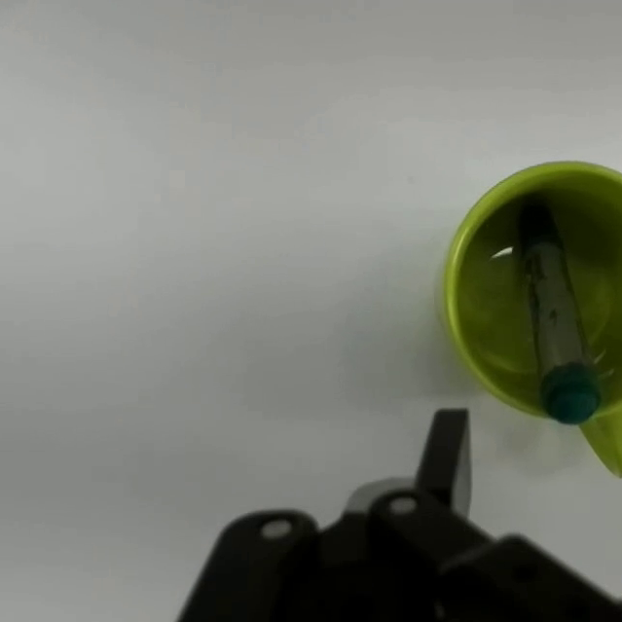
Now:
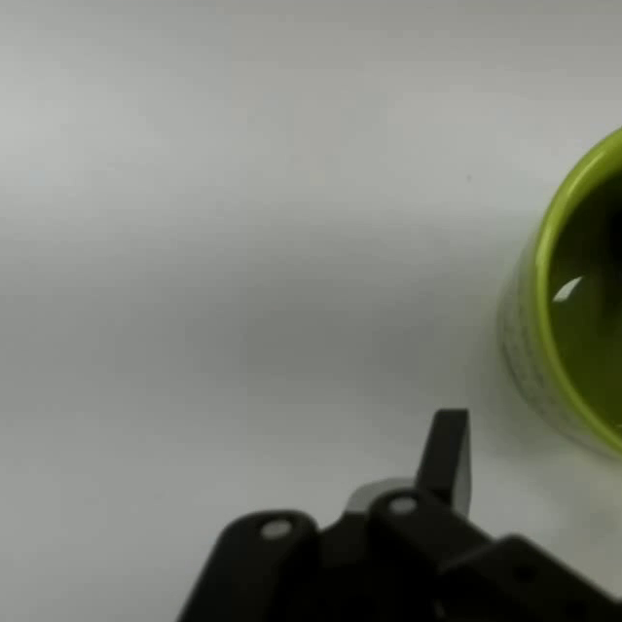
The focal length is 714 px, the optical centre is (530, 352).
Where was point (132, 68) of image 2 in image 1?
[132, 98]
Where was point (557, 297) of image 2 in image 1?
[481, 273]
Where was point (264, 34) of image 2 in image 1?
[237, 65]
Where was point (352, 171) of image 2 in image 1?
[316, 177]
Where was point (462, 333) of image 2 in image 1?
[409, 303]
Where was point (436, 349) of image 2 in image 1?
[389, 316]
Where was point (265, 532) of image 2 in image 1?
on the gripper
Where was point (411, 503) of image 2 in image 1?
on the gripper
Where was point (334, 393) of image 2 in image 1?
[311, 352]
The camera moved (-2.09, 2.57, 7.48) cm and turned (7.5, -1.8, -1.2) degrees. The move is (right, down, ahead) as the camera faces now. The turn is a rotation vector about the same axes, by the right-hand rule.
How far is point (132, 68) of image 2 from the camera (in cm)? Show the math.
In image 1: (132, 98)
Lens distortion: small
Without the rotation = (132, 98) rotated by (-7.5, 1.8, 1.2) degrees = (179, 195)
Disparity in y = 195 - 68 = 127 px
Pixels from centre = 195 - 352 = -157 px
Depth = (focal length × move down - pixels from centre × move ahead) / disparity = (714 × 2.57 - (-157) × 7.48) / 127 = (1834.98 - (-1174.36)) / 127 = 3009.34 / 127 = 23.7 cm
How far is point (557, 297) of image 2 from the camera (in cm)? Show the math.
In image 1: (481, 273)
Lens distortion: small
Without the rotation = (481, 273) rotated by (-7.5, 1.8, 1.2) degrees = (504, 366)
Disparity in y = 366 - 297 = 69 px
Pixels from centre = 366 - 352 = 14 px
Depth = (focal length × move down - pixels from centre × move ahead) / disparity = (714 × 2.57 - 14 × 7.48) / 69 = (1834.98 - 104.72) / 69 = 1730.26 / 69 = 25.1 cm
